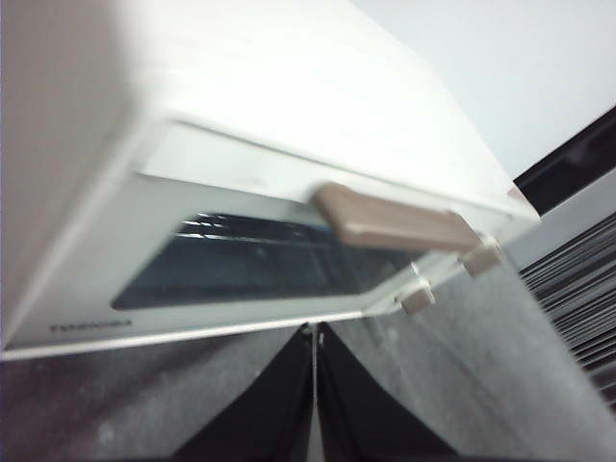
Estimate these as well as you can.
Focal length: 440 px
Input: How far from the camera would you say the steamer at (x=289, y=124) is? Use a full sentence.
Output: The photo places the steamer at (x=289, y=124) at a depth of 15.6 cm.
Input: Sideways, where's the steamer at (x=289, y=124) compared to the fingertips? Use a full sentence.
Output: Measured left/right from the fingertips, the steamer at (x=289, y=124) sits 1.0 cm left.
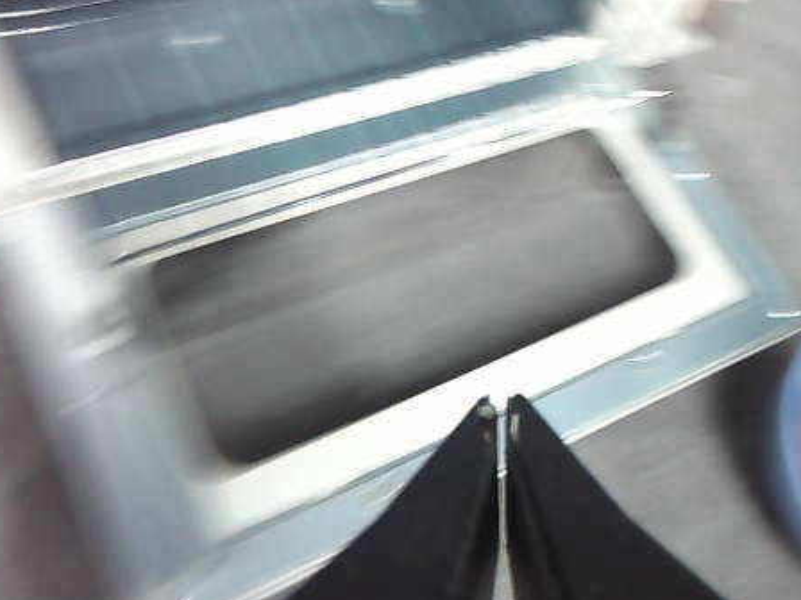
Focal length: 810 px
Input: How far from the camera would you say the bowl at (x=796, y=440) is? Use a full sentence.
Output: The photo places the bowl at (x=796, y=440) at a depth of 33.4 cm.
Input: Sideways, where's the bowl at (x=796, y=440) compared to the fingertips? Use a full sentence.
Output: Measured left/right from the fingertips, the bowl at (x=796, y=440) sits 11.9 cm right.
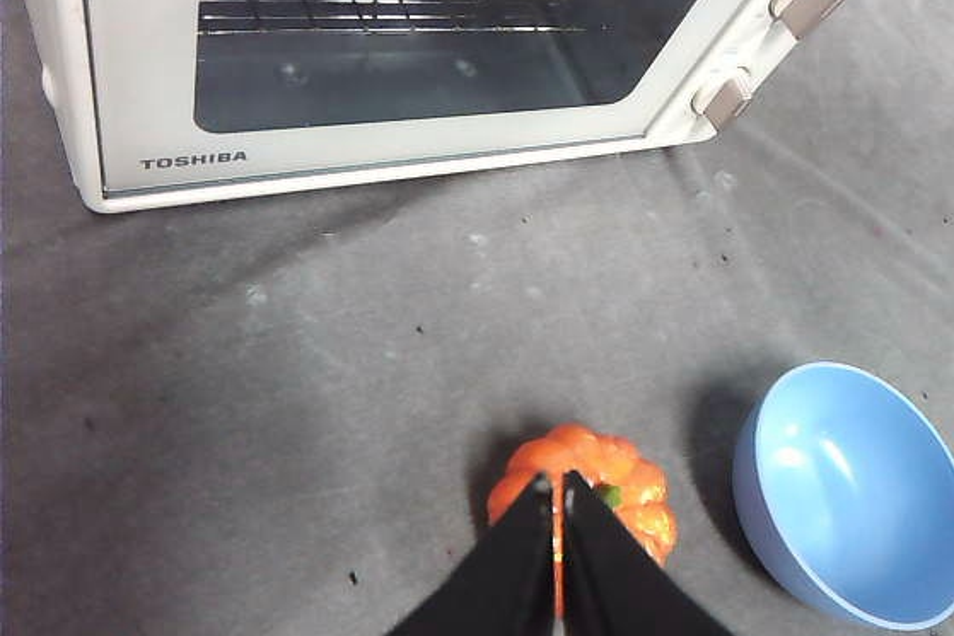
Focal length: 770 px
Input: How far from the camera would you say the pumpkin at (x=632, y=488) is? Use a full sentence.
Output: The photo places the pumpkin at (x=632, y=488) at a depth of 35.1 cm.
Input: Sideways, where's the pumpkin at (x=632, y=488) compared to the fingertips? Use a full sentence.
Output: Measured left/right from the fingertips, the pumpkin at (x=632, y=488) sits 3.2 cm right.
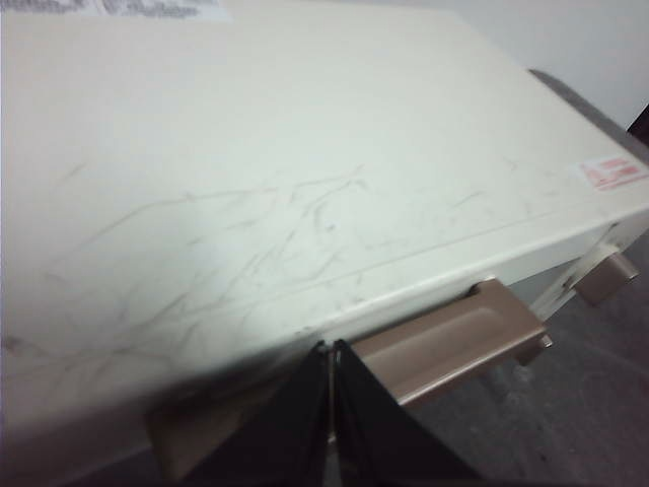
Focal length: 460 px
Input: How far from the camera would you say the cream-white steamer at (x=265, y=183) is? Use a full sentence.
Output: The photo places the cream-white steamer at (x=265, y=183) at a depth of 16.2 cm.
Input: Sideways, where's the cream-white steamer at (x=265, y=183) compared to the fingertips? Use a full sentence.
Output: Measured left/right from the fingertips, the cream-white steamer at (x=265, y=183) sits 2.5 cm left.
